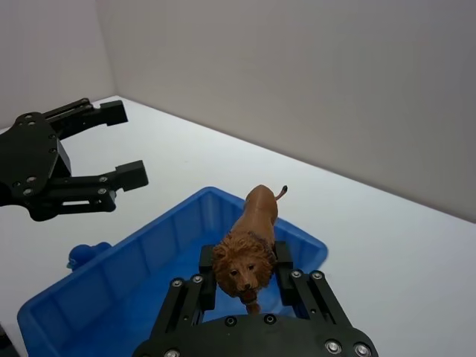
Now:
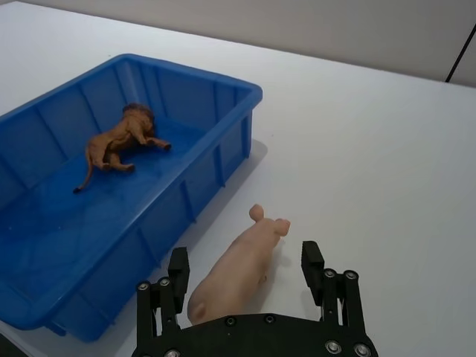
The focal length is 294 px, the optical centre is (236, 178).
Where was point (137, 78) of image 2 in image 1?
[216, 207]
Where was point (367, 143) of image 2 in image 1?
[420, 300]
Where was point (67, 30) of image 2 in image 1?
[155, 128]
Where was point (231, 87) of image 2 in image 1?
[299, 240]
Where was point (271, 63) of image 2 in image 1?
[330, 189]
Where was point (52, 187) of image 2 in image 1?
[136, 300]
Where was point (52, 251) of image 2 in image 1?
out of view
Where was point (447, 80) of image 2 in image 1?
out of view
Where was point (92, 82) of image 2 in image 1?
[182, 212]
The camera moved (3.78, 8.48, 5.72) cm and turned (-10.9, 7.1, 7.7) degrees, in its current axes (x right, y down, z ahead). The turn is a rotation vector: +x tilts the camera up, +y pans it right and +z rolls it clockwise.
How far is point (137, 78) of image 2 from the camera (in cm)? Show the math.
Match in image 1: (216, 207)
Lens distortion: small
Without the rotation = (216, 207) rotated by (10.9, -7.1, -7.7) degrees = (179, 156)
Disparity in y = 156 - 78 = 78 px
Pixels from centre = 156 - 178 = -22 px
Depth = (focal length * move down - pixels from centre * move ahead) / disparity = (294 * 8.48 - (-22) * 5.72) / 78 = (2493.12 - (-125.84)) / 78 = 2618.96 / 78 = 33.6 cm
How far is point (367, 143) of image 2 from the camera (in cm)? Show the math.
Match in image 1: (420, 300)
Lens distortion: small
Without the rotation = (420, 300) rotated by (10.9, -7.1, -7.7) degrees = (375, 213)
Disparity in y = 213 - 143 = 70 px
Pixels from centre = 213 - 178 = 35 px
Depth = (focal length * move down - pixels from centre * move ahead) / disparity = (294 * 8.48 - 35 * 5.72) / 70 = (2493.12 - 200.2) / 70 = 2292.92 / 70 = 32.8 cm
